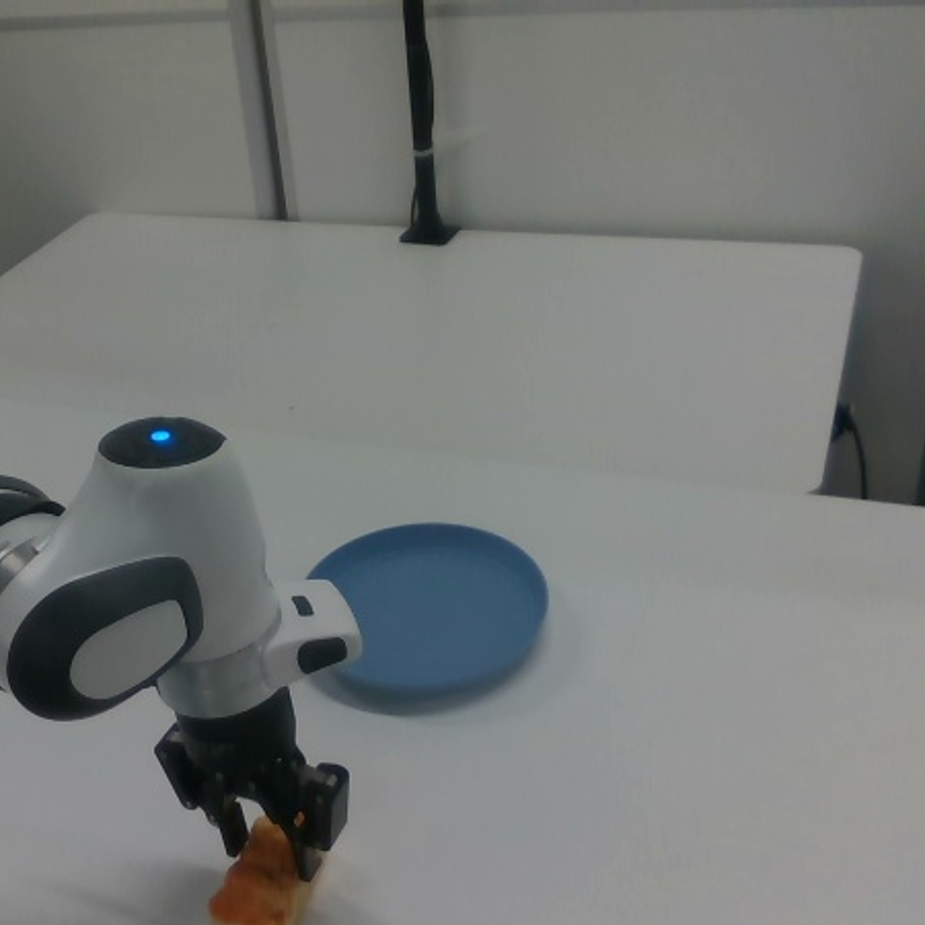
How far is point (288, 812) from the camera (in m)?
0.82
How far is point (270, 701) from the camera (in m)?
0.77
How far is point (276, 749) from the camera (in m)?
0.79
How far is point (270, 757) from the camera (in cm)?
78.6
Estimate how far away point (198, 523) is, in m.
0.68
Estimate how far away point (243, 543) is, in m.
0.70
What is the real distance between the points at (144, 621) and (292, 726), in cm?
18.3
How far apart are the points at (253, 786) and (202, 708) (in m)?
0.09
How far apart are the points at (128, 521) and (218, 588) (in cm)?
7.2
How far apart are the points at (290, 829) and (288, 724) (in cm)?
8.4
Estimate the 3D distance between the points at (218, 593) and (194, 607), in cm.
1.9
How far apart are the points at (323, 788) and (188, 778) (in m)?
0.12
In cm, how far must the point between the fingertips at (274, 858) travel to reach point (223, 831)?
4.3
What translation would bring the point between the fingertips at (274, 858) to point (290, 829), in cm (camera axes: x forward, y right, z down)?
-5.4, 1.2, -3.5
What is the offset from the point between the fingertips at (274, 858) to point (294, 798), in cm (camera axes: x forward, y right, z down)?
-4.7, 1.5, -5.4
